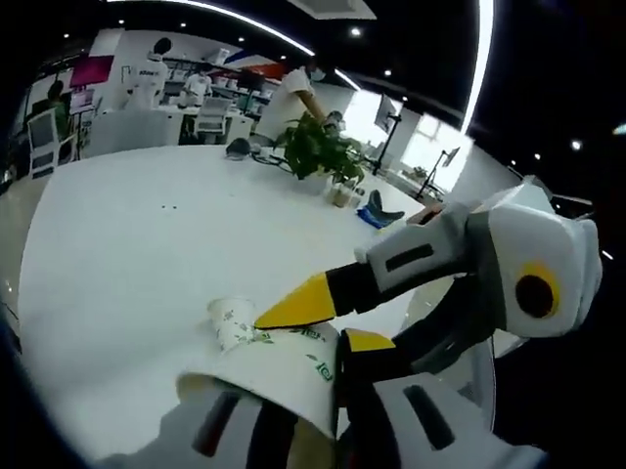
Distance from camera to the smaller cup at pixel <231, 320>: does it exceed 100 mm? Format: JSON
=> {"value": true}
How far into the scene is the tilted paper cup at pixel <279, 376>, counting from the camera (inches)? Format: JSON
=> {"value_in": 2.6}
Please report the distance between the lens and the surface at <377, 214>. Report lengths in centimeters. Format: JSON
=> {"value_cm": 81.2}
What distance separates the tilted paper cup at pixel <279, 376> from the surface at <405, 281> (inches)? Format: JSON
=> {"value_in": 2.9}
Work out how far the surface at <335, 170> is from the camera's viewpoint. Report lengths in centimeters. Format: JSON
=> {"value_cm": 81.7}
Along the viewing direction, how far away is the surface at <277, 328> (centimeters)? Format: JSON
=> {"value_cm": 10.0}
